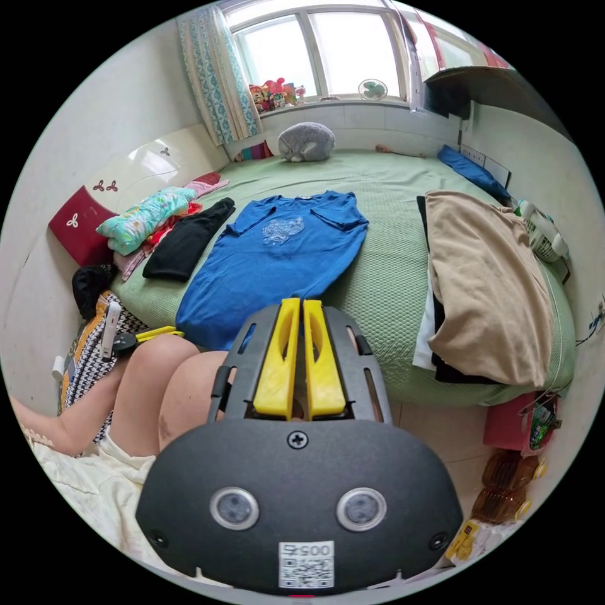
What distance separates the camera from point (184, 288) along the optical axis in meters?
0.467

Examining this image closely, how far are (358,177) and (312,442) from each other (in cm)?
94.9

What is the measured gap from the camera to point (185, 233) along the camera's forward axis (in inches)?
21.22

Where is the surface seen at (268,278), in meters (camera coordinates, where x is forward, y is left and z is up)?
(0.391, 0.081, 0.065)

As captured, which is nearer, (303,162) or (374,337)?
(374,337)

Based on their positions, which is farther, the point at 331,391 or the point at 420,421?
the point at 420,421

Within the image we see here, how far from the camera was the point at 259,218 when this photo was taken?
1.821ft

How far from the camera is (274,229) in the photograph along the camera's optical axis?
0.501 m

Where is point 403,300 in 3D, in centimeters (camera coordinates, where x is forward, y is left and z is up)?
(29.1, -18.1, 1.2)

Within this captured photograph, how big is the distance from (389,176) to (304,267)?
731 millimetres

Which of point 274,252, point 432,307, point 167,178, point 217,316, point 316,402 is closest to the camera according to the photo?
point 316,402

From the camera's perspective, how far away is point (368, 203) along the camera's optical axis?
49.5cm

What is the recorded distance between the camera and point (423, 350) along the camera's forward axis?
24.0 cm

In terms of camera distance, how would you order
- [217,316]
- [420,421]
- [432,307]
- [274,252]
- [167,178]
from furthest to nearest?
[167,178]
[420,421]
[274,252]
[217,316]
[432,307]

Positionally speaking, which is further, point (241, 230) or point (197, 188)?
point (197, 188)

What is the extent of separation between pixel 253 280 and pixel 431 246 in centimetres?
37.1

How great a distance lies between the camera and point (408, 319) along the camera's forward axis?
27.4 cm

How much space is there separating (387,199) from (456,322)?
1.720 ft

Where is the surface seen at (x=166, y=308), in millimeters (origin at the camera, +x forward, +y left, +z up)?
(450, 429, -3)

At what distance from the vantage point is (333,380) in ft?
0.229

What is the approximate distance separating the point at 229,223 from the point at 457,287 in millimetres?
701

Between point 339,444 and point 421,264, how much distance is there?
0.401 meters

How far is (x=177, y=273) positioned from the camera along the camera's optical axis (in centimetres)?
46.8
